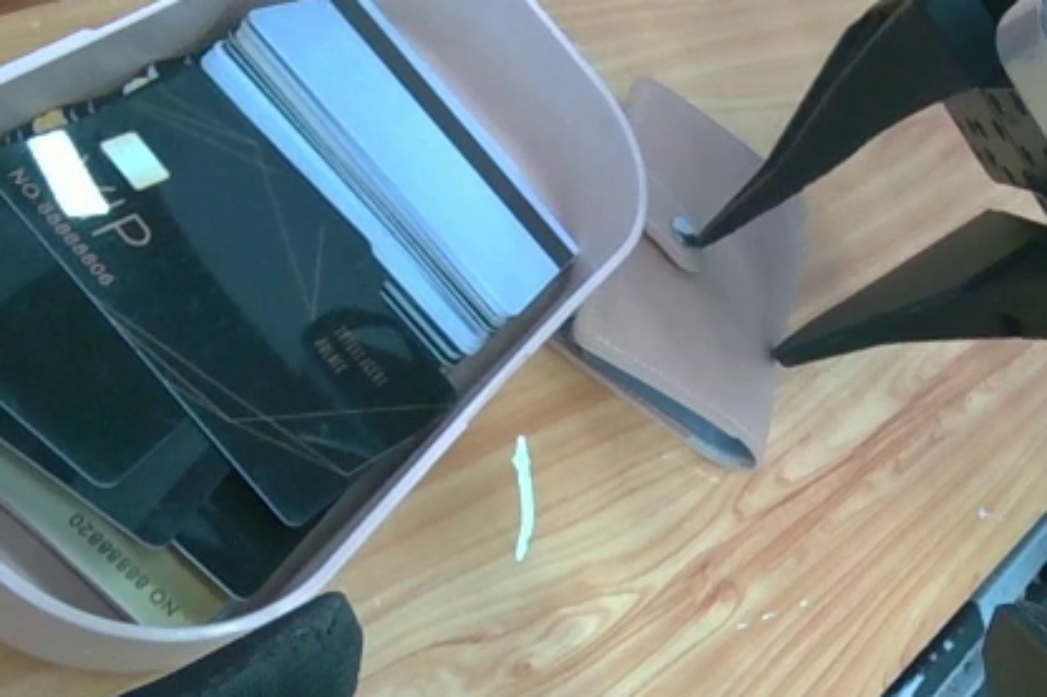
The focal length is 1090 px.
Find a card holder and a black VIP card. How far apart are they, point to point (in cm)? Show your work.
Card holder: pixel (678, 328), depth ~ 30.7 cm
Black VIP card: pixel (202, 245), depth ~ 21.3 cm
Gap in the image plane ~ 9.4 cm
Depth gap = 30.7 - 21.3 = 9.4 cm
Straight-line distance = sqrt(gap in the image plane**2 + depth gap**2) = sqrt(9.4**2 + 9.4**2) = 13.3 cm
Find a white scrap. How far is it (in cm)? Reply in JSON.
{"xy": [522, 454], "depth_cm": 28.4}
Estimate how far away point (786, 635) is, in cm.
32.5
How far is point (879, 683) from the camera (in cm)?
34.6
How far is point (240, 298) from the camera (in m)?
0.214
